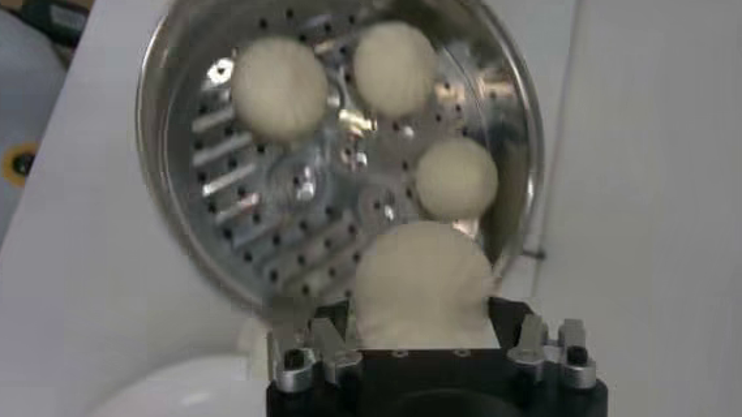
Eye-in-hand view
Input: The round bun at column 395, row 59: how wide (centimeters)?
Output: 6.8 centimeters.
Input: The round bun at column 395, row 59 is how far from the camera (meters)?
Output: 0.348 meters.
